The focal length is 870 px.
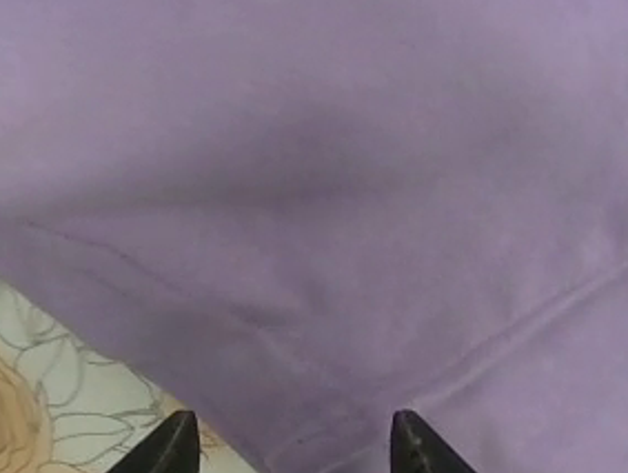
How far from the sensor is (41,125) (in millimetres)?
183

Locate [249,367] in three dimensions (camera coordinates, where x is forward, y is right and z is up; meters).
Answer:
(0.185, -0.014, -0.028)

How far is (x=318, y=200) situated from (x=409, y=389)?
44 millimetres

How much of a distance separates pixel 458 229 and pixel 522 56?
35mm

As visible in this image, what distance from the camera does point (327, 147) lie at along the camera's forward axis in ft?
0.578

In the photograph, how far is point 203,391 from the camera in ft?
0.611

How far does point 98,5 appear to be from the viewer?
0.177 metres

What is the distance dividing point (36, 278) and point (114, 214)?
0.023 metres

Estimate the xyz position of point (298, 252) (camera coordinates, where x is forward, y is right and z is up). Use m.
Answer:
(0.181, -0.003, -0.003)

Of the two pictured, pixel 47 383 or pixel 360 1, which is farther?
pixel 47 383

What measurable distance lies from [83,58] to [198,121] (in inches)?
1.05

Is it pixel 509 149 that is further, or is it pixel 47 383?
pixel 47 383

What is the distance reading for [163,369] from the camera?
0.187 m

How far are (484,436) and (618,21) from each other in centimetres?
8.7

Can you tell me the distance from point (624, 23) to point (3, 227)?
0.429 ft

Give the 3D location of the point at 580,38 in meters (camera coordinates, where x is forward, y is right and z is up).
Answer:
(0.168, 0.050, 0.037)

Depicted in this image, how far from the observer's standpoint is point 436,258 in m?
0.178

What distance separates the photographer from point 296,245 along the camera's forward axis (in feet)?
0.594

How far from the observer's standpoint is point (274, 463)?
0.618ft

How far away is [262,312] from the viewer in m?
0.184
